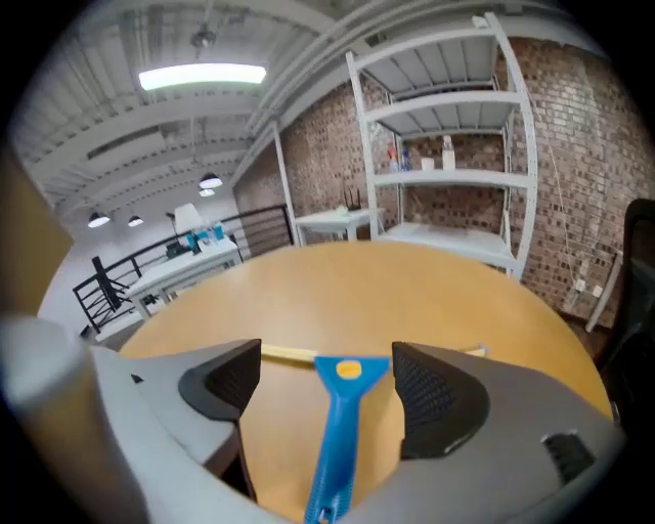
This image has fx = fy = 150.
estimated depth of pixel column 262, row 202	420 cm
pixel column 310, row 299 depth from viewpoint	34 cm
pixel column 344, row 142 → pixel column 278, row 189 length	210 cm
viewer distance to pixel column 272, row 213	367 cm
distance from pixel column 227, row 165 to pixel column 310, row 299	647 cm
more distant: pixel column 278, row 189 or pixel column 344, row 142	pixel column 278, row 189
